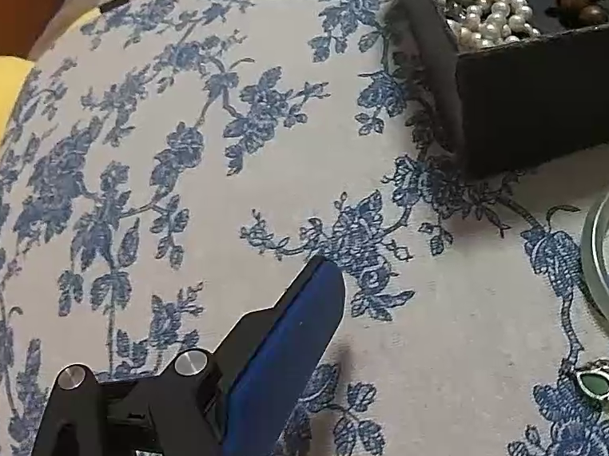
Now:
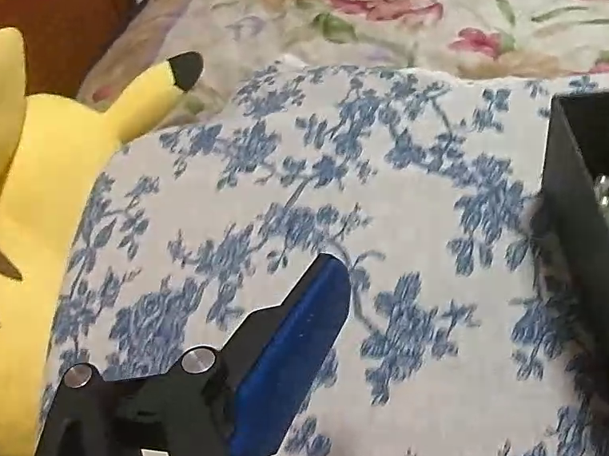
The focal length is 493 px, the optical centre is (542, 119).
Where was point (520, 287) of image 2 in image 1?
[369, 63]
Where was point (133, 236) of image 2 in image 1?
[53, 103]
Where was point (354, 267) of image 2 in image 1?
[227, 73]
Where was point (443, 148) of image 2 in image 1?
out of view
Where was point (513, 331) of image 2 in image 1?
[359, 97]
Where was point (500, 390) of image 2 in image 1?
[342, 146]
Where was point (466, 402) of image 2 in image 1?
[309, 160]
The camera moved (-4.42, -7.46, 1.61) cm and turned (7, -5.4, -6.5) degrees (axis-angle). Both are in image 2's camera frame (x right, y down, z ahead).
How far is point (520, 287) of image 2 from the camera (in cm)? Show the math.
Same point in image 1: (369, 63)
Lens distortion: too large to triangulate
Depth by eye ≈ 19.4 cm
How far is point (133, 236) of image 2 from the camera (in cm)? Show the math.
Same point in image 1: (53, 103)
Lens distortion: too large to triangulate
Depth by eye ≈ 17.7 cm
